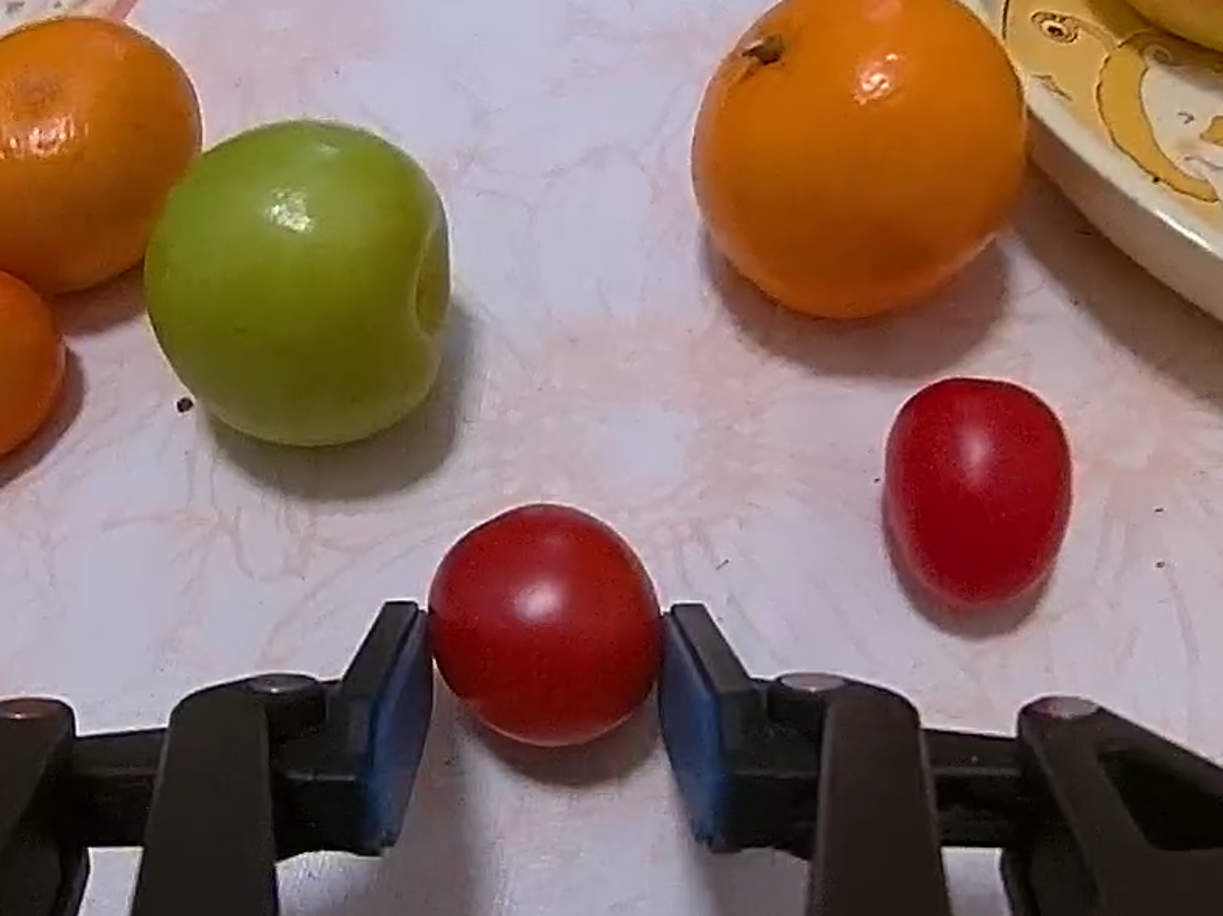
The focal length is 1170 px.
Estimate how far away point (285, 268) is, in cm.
17.1
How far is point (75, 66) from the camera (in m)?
0.210
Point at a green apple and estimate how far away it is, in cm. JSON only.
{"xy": [297, 252], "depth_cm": 17.1}
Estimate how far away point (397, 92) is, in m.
0.259
